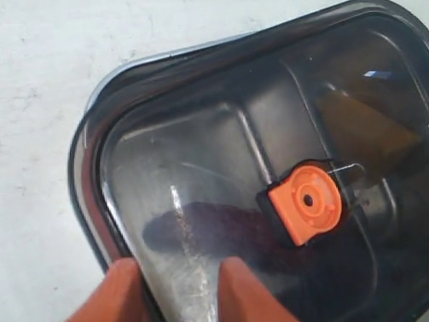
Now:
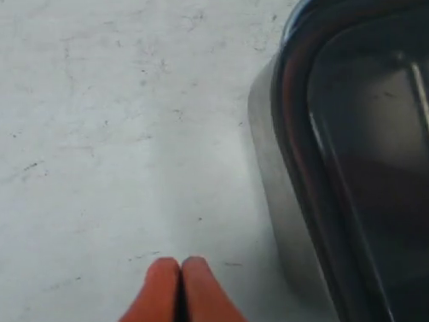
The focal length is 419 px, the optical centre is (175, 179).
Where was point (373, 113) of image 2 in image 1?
[211, 159]
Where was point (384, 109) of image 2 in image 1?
[221, 154]
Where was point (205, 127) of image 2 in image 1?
[51, 198]
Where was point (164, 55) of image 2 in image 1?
[0, 136]
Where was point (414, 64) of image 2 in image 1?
[239, 111]
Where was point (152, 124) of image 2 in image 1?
out of view
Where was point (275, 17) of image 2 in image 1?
hidden
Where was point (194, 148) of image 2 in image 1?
[42, 220]
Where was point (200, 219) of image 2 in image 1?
[55, 289]
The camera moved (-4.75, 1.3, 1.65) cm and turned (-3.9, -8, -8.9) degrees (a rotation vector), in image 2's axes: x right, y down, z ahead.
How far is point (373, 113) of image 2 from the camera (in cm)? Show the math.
In image 1: (211, 159)
Lens distortion: small
With the camera's turn undone = (211, 159) rotated by (3.9, 8, 8.9) degrees = (276, 140)
Parallax in x = 276 - 373 = -97 px
Pixels from centre = 276 - 175 = 101 px
Depth = (focal length * move right - pixels from centre * move ahead) / parallax = (419 * (-4.75) - 101 * 1.65) / (-97) = (-1990.25 - 166.65) / (-97) = -2156.9 / (-97) = 22.2 cm
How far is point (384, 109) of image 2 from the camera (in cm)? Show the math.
In image 1: (221, 154)
Lens distortion: small
With the camera's turn undone = (221, 154) rotated by (3.9, 8, 8.9) degrees = (287, 137)
Parallax in x = 287 - 384 = -97 px
Pixels from centre = 287 - 175 = 112 px
Depth = (focal length * move right - pixels from centre * move ahead) / parallax = (419 * (-4.75) - 112 * 1.65) / (-97) = (-1990.25 - 184.8) / (-97) = -2175.05 / (-97) = 22.4 cm
